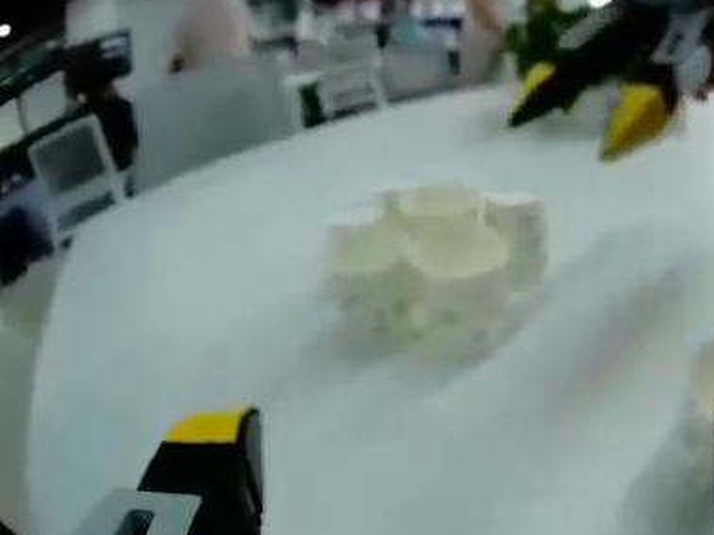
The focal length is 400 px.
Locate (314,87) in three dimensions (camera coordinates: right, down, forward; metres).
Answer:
(-0.370, -1.264, 2.717)

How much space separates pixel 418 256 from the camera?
0.918ft

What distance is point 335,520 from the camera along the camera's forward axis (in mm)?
212

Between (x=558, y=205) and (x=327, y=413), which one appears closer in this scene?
(x=327, y=413)

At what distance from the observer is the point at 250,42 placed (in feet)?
7.062

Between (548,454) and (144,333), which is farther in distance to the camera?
(144,333)

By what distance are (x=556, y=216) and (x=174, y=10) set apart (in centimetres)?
503.9

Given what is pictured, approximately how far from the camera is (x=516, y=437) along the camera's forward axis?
228mm

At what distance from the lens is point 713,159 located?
50.5cm

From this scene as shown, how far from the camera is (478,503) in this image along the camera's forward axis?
0.199 meters

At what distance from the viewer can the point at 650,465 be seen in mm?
174

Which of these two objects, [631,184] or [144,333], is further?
[631,184]

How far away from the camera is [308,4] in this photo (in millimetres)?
4319

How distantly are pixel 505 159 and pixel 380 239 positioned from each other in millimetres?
432

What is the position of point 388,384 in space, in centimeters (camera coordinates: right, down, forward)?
(2.0, 8.8, 29.5)

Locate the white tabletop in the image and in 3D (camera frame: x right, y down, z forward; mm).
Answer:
(588, 494), at (121, 136, 178)

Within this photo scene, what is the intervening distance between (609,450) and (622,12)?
0.297 metres

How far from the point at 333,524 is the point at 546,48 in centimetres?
79.3
